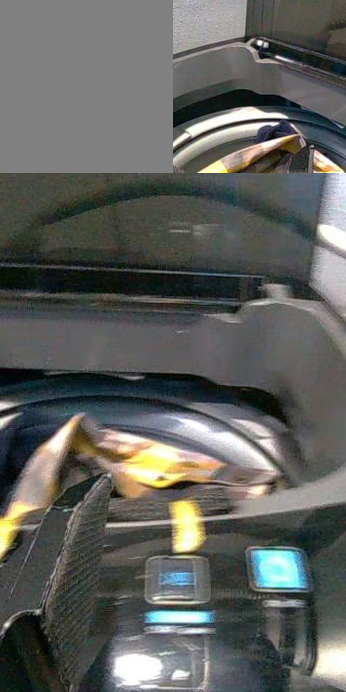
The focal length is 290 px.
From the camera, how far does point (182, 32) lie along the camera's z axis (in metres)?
0.704

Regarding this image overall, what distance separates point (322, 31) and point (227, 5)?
1.105 ft

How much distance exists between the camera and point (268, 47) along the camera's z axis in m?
0.565

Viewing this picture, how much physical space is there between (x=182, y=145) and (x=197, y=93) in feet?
0.326

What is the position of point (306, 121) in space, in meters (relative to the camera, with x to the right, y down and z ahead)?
(0.089, 0.066, 0.539)

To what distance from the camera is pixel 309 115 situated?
1.777 feet

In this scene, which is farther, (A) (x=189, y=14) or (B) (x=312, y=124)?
(A) (x=189, y=14)

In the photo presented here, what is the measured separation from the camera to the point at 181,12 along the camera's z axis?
2.261 ft

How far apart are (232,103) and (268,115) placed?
0.260 feet

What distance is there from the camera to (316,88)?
0.500 m

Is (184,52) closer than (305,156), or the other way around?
(305,156)

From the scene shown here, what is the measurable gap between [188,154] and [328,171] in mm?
251

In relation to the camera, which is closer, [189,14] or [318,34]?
[318,34]

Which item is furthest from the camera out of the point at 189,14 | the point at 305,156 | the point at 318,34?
the point at 189,14

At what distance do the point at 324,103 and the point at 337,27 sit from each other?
129 millimetres

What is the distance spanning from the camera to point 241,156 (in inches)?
19.05

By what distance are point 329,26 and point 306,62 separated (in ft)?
0.251

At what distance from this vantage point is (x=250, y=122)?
1.908 ft

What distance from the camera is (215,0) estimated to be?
28.69 inches

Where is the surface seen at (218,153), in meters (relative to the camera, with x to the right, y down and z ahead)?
(-0.075, 0.124, 0.549)

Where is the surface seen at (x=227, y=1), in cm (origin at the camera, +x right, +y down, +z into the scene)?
(-7.3, -20.3, 74.9)

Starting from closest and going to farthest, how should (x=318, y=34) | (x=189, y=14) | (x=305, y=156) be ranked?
(x=305, y=156), (x=318, y=34), (x=189, y=14)

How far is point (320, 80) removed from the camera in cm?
48.9
